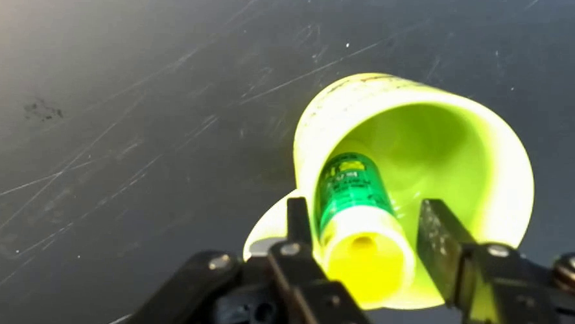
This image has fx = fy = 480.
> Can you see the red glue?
No.
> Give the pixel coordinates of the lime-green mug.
[505, 167]
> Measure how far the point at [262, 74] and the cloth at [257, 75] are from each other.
No cloth in this image.
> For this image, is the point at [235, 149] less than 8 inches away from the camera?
No.
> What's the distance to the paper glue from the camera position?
7.0 inches.
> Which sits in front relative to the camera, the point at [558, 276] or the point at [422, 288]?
The point at [558, 276].
